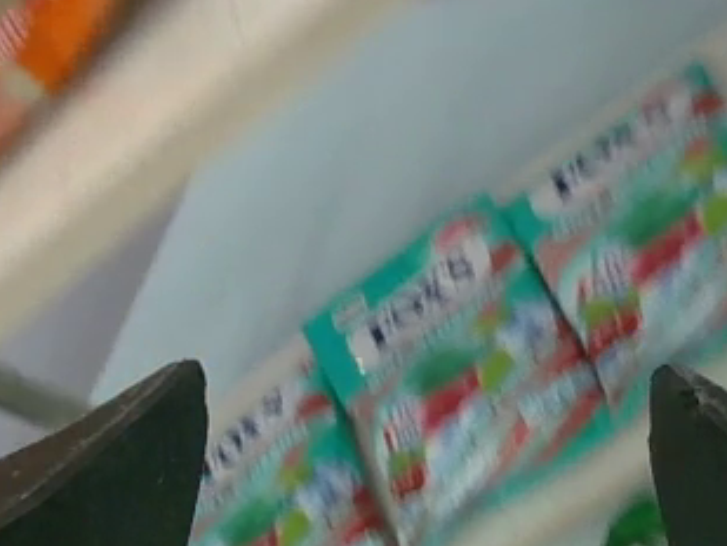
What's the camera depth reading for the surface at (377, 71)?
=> 788 mm
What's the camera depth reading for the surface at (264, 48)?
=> 222 mm
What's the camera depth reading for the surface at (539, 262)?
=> 471 mm
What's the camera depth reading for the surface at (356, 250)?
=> 700 mm
